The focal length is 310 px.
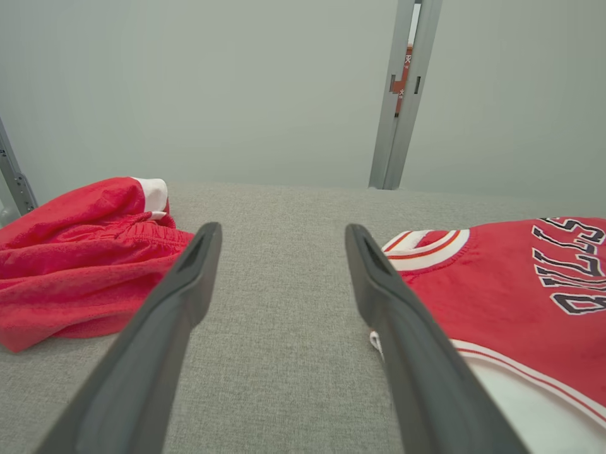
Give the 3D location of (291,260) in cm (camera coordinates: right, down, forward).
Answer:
(-1.1, 3.3, 30.5)

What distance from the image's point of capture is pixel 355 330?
242 millimetres

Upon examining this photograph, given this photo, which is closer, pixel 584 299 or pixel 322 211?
pixel 584 299

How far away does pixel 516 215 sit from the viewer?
418 millimetres

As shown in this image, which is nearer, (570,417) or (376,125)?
(570,417)

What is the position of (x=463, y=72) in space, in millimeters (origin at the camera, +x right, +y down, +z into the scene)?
(329, -319, 647)

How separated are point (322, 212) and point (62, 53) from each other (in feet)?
2.34

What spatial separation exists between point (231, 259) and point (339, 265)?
0.10 meters

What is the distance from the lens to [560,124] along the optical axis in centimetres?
70.0

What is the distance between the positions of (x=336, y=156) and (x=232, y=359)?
0.60 meters

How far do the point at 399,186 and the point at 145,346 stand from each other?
782 millimetres

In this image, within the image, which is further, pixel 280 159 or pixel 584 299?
pixel 280 159

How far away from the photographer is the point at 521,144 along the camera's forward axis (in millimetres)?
723

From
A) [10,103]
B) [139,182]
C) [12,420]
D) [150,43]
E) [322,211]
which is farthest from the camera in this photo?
[10,103]

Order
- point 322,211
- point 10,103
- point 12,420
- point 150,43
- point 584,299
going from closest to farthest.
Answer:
point 12,420 < point 584,299 < point 322,211 < point 150,43 < point 10,103

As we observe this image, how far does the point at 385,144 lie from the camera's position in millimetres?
729

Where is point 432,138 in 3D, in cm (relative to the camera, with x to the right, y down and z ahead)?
(29.2, -20.2, 72.0)

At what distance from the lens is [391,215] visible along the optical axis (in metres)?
0.40

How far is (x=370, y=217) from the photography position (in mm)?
385

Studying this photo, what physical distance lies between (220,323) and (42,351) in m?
0.13

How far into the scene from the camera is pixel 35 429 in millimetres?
166

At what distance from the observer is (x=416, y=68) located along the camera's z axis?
64.6cm

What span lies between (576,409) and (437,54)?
646 millimetres
